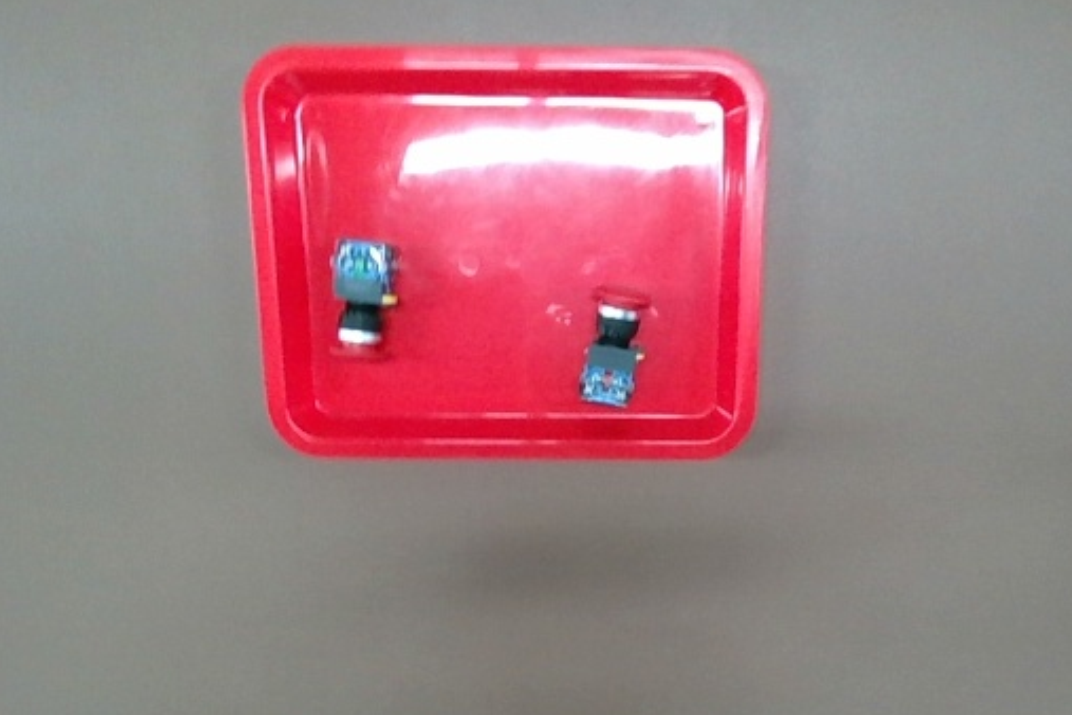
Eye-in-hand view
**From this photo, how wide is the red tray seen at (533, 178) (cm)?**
33.1cm

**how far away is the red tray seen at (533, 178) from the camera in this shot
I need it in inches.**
21.8in

